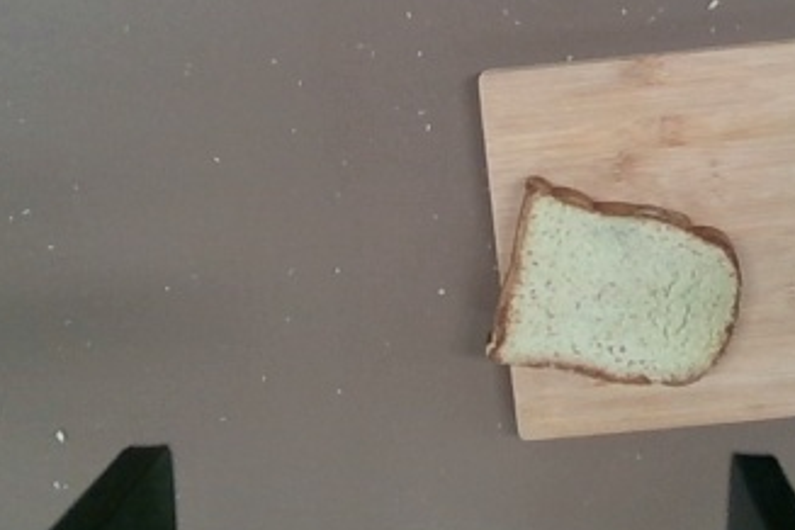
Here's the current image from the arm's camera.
### Which way should the cutting board at x=723, y=134 slide to reach the farther side edge of the photo, left or right?
Left

### If the cutting board at x=723, y=134 were pushed directly toward the centre of the photo, which way would it move in the image, right or left?
Left

